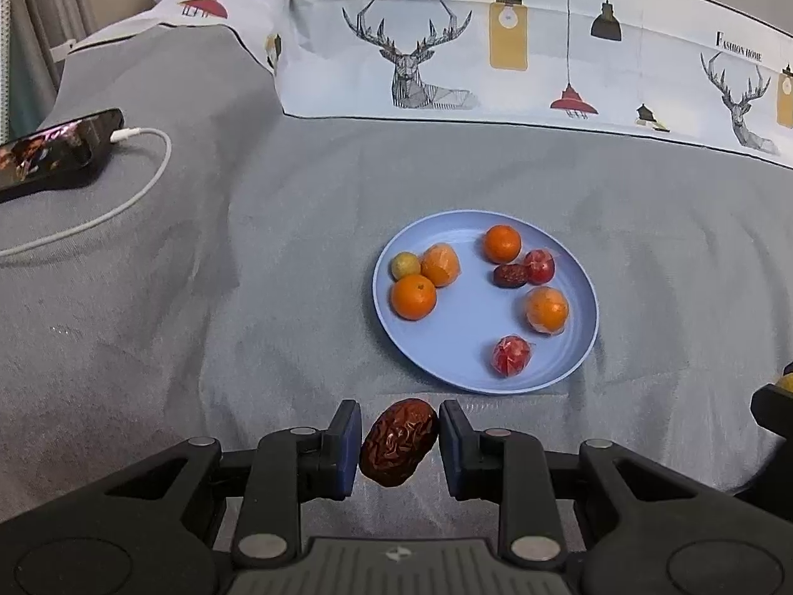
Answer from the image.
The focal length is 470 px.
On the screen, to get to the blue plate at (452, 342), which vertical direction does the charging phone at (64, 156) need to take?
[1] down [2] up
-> 1
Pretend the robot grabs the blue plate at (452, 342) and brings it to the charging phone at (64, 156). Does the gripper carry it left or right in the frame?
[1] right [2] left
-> 2
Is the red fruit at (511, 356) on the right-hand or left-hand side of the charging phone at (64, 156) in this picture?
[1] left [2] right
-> 2
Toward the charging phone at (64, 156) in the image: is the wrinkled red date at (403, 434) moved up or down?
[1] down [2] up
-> 2
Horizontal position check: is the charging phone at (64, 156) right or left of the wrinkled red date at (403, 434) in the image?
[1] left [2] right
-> 1
